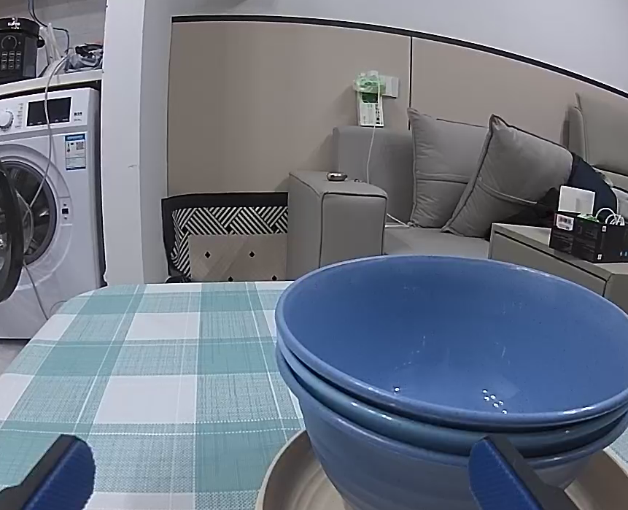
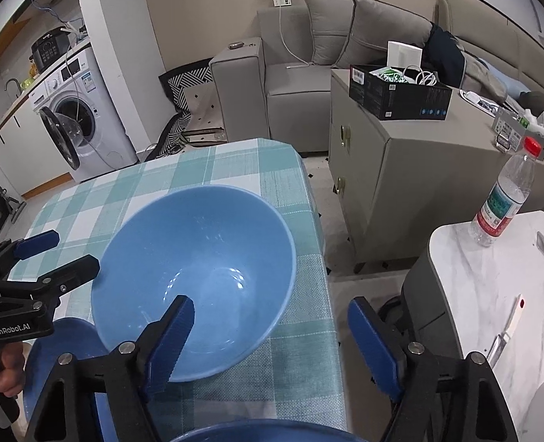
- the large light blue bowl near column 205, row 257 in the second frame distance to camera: 9.2 inches
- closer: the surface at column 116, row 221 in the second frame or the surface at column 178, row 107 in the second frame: the surface at column 116, row 221 in the second frame
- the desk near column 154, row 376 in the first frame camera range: 14.0 inches
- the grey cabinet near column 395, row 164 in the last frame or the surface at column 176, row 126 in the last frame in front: the grey cabinet near column 395, row 164 in the last frame
